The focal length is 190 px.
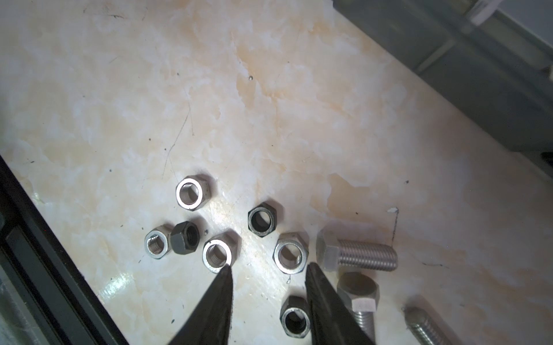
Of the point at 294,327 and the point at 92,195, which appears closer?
the point at 294,327

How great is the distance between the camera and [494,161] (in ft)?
0.426

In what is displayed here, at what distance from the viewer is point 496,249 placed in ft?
0.421

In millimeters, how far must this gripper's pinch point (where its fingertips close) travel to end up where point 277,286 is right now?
70

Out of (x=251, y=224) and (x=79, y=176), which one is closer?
(x=251, y=224)

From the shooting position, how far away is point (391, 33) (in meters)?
0.124

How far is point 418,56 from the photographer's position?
0.122m

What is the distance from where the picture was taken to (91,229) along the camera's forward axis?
0.182m

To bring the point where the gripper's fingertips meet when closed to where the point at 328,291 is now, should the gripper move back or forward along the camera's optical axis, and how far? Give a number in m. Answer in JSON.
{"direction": "back", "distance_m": 0.021}

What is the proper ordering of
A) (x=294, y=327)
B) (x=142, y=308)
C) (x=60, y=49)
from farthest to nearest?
(x=60, y=49), (x=142, y=308), (x=294, y=327)

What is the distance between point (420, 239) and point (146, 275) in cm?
22.1

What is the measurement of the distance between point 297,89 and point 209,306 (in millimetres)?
140

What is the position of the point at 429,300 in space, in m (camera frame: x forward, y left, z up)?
(0.134, -0.111, -0.089)

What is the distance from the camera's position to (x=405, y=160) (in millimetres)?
139

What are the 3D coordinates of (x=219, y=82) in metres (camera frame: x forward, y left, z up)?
(0.164, 0.042, 0.064)

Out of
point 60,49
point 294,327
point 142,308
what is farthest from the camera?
point 60,49

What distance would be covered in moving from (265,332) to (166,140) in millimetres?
169

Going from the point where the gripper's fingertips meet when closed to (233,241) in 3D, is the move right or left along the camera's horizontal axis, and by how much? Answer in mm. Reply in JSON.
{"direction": "left", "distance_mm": 28}

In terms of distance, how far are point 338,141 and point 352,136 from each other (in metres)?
0.011

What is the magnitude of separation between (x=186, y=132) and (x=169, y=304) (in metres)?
0.140

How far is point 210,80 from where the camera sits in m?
0.166

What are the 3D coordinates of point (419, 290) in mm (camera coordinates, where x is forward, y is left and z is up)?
(135, -104, -83)

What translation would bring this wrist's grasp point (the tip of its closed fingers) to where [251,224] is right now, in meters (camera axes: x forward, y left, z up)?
(0.049, 0.012, 0.008)

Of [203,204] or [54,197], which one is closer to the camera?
[203,204]

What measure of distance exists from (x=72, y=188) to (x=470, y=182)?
331mm

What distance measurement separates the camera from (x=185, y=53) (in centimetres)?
17.0

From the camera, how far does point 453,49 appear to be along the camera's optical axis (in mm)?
102
